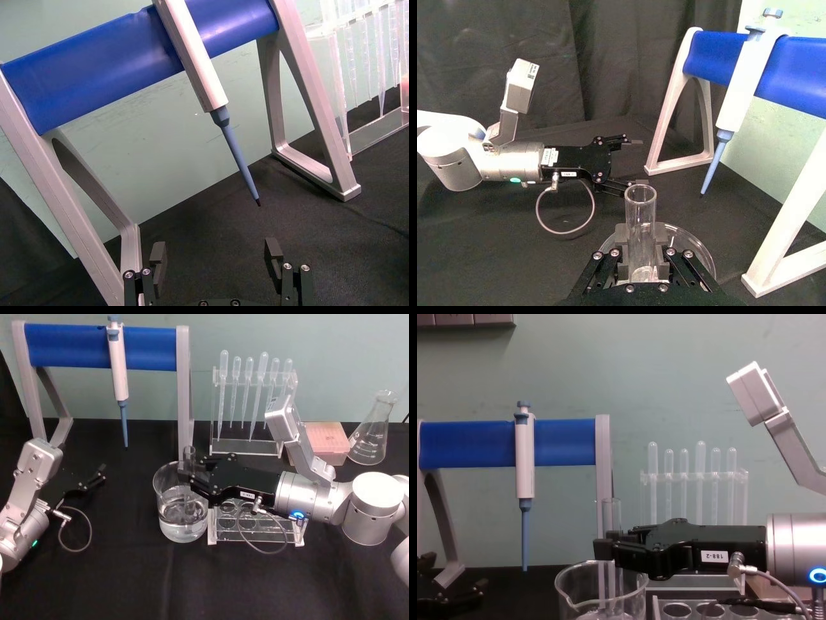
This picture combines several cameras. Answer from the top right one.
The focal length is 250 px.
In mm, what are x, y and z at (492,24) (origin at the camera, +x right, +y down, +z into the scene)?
(-309, -313, 600)

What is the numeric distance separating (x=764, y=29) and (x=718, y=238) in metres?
0.286

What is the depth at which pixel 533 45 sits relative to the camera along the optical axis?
0.649 metres

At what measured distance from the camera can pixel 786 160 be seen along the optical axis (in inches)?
29.04

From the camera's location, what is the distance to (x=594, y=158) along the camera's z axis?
14.23 inches

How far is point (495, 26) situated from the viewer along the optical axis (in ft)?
1.983

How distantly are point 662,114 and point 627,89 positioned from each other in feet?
1.163

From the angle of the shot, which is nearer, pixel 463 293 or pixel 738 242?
pixel 463 293

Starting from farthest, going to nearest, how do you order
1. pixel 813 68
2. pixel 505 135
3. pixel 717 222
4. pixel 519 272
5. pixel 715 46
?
pixel 717 222 → pixel 715 46 → pixel 519 272 → pixel 505 135 → pixel 813 68

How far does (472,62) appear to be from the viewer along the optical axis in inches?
24.71

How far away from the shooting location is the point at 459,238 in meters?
0.383

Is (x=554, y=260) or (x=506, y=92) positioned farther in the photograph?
(x=554, y=260)

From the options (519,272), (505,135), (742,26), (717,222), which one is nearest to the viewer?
(505,135)

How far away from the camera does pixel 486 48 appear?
2.037 ft

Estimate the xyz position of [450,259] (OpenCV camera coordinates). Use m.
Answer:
(-0.240, 0.149, 0.350)

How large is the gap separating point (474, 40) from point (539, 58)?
15.4cm

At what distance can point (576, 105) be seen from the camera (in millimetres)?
768

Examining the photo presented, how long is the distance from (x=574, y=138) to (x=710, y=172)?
439mm

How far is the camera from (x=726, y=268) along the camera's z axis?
13.28 inches

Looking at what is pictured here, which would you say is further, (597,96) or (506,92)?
(597,96)

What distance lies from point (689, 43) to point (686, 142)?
285 mm

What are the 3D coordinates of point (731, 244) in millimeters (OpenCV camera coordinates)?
(163, 135, 369)

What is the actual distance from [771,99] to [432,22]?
703 mm
